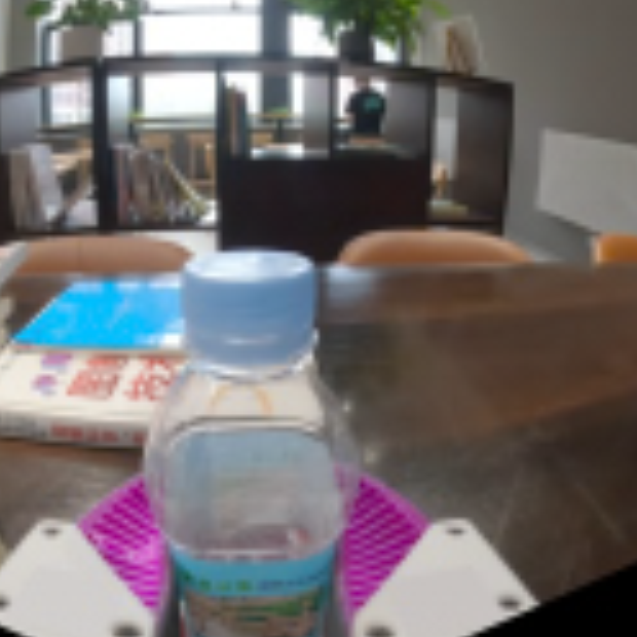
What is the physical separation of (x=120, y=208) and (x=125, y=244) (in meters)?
0.82

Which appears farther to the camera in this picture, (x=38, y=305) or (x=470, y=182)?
(x=470, y=182)

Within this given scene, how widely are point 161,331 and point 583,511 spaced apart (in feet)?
1.25

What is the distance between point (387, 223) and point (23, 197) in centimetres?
130.3

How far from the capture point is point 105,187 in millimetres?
1246

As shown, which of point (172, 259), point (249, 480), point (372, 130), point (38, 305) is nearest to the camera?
point (249, 480)

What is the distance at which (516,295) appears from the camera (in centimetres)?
62.3

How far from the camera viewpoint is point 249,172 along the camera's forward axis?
53.21 inches

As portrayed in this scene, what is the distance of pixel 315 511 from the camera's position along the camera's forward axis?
9.7 centimetres

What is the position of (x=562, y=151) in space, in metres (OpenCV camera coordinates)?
(2.057, -1.282, 3.088)

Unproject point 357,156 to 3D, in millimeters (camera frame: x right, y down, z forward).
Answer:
(142, -541, 1450)

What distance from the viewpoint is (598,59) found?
243.2 cm

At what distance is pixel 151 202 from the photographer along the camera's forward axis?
4.635 feet

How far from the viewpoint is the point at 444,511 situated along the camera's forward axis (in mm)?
265

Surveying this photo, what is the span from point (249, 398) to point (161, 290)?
41.4 centimetres

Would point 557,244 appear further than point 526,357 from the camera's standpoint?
Yes

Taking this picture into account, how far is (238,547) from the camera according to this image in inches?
3.70

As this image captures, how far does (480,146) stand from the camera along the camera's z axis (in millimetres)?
1738

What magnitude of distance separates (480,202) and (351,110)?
3.42 meters

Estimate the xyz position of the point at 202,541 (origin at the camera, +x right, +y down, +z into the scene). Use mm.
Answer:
(-25, 53, 94)

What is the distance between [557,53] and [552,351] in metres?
3.72

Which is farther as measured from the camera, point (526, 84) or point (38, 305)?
point (526, 84)

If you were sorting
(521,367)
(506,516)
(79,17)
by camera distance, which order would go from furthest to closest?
(79,17), (521,367), (506,516)
